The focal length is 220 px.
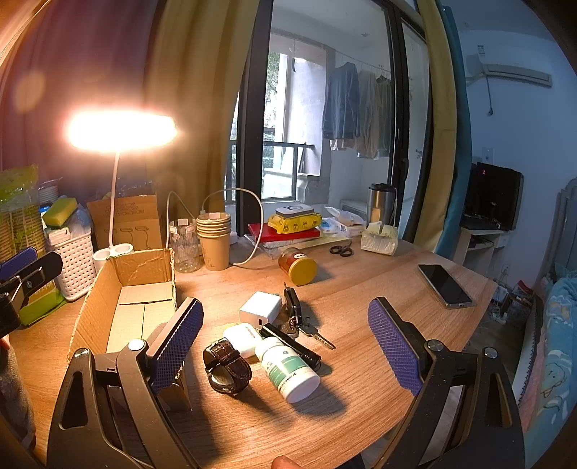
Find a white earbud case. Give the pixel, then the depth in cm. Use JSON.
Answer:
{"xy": [242, 337], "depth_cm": 25.4}

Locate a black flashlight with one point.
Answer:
(292, 346)

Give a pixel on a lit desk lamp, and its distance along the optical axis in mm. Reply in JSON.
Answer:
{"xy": [121, 130], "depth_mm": 212}

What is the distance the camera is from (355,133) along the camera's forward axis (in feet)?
4.84

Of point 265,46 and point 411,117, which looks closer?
point 265,46

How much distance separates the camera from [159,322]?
0.884 ft

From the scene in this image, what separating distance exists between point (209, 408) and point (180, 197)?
1.598 feet

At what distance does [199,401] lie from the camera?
0.17 m

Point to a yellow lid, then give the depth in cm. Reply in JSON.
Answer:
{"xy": [298, 265], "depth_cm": 39.4}

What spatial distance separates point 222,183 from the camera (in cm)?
55.1

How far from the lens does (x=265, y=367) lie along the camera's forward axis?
20.3 cm

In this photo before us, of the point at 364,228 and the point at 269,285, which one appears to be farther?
the point at 364,228

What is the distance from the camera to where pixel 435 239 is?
3.171ft

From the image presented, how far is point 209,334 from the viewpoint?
27.7 cm

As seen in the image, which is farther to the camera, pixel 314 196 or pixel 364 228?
pixel 314 196

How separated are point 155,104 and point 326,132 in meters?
1.60

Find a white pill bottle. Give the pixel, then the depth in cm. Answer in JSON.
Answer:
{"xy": [290, 368], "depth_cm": 19.0}

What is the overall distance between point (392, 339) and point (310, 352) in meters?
0.18

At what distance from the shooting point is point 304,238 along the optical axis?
0.60 meters

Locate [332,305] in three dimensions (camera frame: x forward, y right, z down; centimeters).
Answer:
(35.6, 8.0, 11.6)

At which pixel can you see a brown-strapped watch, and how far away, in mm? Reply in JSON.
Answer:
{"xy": [227, 366], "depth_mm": 172}

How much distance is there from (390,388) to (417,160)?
126.2 cm

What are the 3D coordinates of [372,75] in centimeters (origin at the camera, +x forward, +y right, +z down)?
(130.3, 68.2, -124.6)
